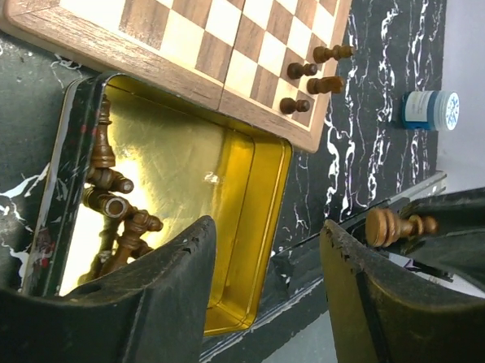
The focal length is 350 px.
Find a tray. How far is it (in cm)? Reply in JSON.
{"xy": [203, 163], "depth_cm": 30.4}
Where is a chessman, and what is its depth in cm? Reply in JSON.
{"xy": [329, 84], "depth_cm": 34.3}
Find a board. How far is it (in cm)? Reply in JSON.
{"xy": [210, 40], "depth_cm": 26.7}
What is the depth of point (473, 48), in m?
0.662
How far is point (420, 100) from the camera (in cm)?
56.0
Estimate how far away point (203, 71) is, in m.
0.266
